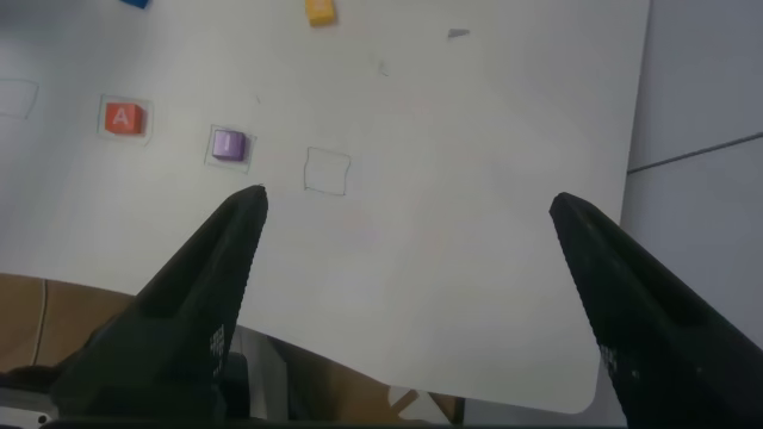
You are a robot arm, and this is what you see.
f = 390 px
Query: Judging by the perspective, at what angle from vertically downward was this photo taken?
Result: 8°
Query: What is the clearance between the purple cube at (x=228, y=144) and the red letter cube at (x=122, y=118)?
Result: 8 centimeters
